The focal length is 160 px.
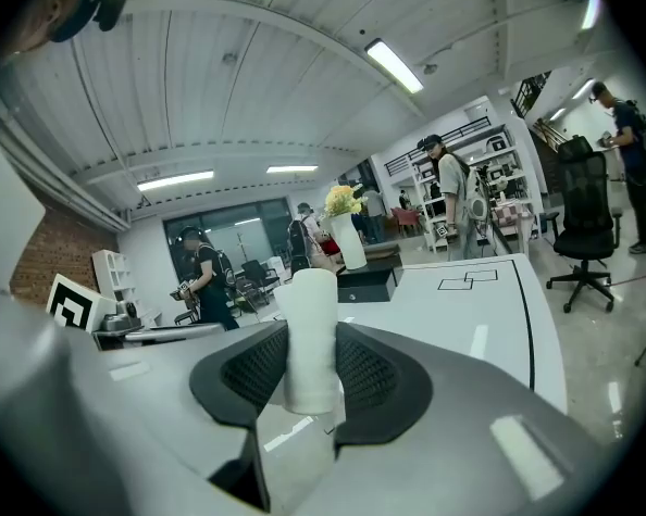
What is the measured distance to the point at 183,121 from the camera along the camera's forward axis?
1195mm

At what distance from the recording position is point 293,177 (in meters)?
4.37

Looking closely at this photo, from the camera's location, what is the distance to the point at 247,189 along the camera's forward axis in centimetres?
400.3

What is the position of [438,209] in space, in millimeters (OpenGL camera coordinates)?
(2644, 1069, -3205)

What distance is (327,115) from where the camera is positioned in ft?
7.12

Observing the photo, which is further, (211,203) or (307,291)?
(211,203)

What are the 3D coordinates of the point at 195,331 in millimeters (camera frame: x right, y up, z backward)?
(-128, -78, -134)

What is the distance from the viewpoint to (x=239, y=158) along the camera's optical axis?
100.14 inches

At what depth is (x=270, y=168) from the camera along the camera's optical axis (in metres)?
2.70

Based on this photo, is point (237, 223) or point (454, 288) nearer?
point (454, 288)

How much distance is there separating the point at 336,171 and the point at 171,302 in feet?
18.44

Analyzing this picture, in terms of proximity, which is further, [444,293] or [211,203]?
[211,203]

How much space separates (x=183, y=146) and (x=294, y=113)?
1.73 meters

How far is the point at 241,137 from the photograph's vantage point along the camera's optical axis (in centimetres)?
201.7

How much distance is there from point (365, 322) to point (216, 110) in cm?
256.3

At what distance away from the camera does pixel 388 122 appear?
269.1 cm

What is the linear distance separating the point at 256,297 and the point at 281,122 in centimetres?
356.0
